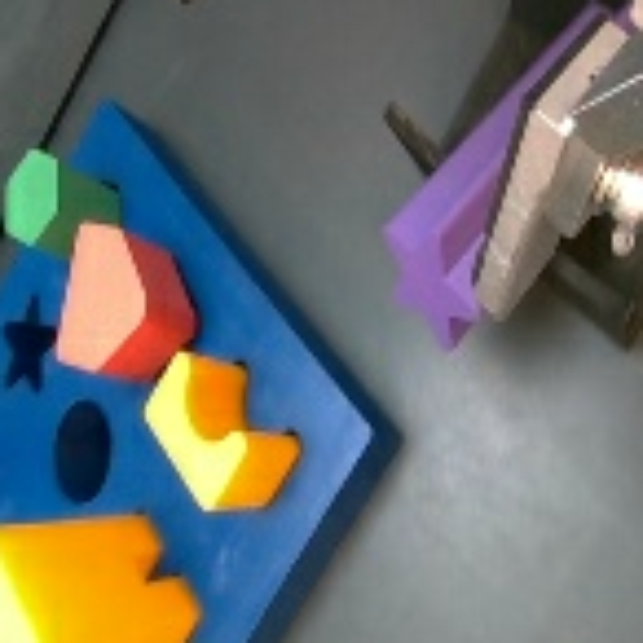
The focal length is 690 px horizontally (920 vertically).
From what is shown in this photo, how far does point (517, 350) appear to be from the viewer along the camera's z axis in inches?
13.65

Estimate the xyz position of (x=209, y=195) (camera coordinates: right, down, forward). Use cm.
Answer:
(-7.1, -6.0, 42.9)

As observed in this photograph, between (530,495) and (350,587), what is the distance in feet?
0.324

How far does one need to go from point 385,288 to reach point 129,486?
0.516 ft

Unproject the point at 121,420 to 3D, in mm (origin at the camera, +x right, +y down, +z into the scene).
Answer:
(-109, 40, 375)

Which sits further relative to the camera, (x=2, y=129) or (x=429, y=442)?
(x=2, y=129)

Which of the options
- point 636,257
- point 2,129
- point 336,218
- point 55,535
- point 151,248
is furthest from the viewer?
point 2,129

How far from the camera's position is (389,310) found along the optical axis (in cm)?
37.5

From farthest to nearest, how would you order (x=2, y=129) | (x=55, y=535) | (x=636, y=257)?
(x=2, y=129) > (x=636, y=257) > (x=55, y=535)

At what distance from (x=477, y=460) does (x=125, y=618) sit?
17.4 cm

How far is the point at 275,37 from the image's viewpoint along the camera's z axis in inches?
16.66

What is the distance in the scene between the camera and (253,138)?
0.422 m

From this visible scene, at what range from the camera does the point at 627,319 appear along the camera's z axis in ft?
0.872

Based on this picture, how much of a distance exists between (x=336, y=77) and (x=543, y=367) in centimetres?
17.1

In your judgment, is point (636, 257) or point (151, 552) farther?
point (151, 552)

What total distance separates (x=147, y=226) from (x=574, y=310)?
22.7 centimetres

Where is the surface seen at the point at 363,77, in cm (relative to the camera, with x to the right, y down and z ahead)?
(2.4, -10.7, 39.6)

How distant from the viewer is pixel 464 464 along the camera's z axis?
351mm

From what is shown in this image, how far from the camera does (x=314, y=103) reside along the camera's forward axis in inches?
16.02

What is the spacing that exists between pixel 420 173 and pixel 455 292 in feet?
0.471

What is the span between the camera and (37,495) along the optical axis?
392 mm

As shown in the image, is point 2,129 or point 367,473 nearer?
point 367,473

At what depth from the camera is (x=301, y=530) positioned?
328 millimetres
